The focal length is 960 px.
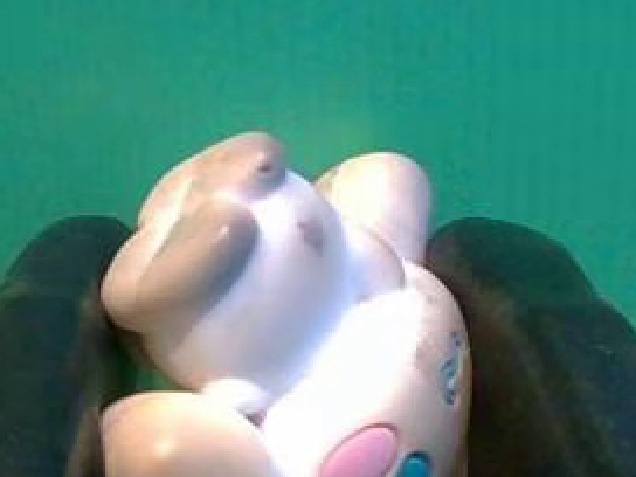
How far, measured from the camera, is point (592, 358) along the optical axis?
73 millimetres

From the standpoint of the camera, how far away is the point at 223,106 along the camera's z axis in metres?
0.100

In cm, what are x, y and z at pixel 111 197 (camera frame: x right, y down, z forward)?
(-2.2, -0.4, 10.1)

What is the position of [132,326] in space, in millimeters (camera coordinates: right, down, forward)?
(-16, 7, 79)

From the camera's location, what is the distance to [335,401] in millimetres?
77

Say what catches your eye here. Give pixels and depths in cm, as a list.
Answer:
- white toy figurine (286, 405): 7.8 cm

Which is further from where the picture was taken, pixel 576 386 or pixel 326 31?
pixel 326 31

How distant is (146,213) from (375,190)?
0.075 feet

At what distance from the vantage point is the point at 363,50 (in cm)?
10.1

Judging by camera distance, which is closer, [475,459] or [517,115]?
[475,459]

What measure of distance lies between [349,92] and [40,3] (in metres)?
0.034

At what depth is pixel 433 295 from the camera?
0.084 meters

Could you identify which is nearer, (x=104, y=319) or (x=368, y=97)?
(x=104, y=319)

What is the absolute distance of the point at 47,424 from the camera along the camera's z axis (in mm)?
64

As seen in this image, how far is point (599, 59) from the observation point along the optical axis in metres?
0.107

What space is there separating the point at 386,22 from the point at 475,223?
0.023m

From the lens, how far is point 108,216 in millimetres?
101

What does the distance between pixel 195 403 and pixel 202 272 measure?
1.0 centimetres
